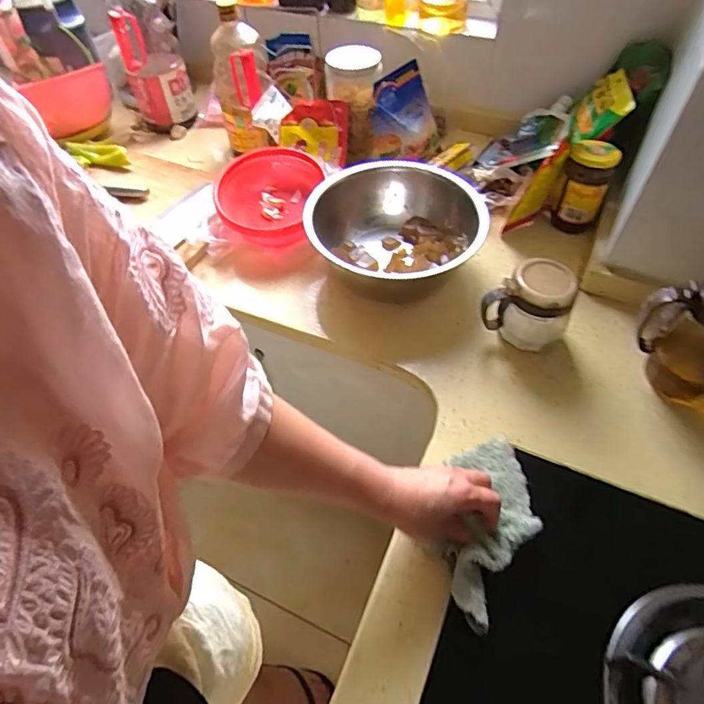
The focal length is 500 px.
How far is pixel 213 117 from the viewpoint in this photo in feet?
3.17

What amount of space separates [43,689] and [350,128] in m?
0.80

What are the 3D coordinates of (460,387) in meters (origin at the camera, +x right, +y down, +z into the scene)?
(0.132, 0.041, 0.619)

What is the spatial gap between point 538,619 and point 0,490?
820 millimetres

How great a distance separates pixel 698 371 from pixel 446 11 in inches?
26.42

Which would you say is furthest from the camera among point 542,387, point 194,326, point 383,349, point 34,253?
point 383,349

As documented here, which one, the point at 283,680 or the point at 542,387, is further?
the point at 283,680

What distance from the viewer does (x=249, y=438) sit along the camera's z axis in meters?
0.38

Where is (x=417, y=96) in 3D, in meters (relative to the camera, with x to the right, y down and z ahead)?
(0.109, -0.427, 0.807)

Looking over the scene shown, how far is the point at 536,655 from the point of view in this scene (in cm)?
77.4

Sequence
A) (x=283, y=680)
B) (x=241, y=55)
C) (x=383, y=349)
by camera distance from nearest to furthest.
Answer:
(x=383, y=349) → (x=241, y=55) → (x=283, y=680)

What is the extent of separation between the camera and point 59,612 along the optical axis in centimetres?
20.9

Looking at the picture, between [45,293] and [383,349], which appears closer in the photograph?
[45,293]

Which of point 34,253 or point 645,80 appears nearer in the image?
point 34,253

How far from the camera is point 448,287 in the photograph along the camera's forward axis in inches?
27.09

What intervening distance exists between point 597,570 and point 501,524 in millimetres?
417

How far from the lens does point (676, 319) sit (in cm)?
52.9

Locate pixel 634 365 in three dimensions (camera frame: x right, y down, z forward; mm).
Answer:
(346, 15, 619)

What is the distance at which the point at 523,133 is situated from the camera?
2.755 ft

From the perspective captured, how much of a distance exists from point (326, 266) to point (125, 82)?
0.64 metres

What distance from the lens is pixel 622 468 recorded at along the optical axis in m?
0.53

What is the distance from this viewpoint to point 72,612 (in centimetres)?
21.6

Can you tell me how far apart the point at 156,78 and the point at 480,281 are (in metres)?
0.68
